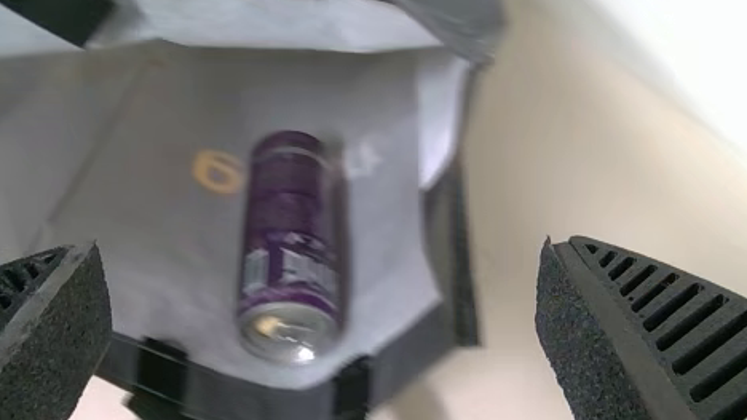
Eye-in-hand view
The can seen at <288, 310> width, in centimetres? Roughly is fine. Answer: 5 centimetres
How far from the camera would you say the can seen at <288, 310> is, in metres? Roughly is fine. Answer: 0.34 metres
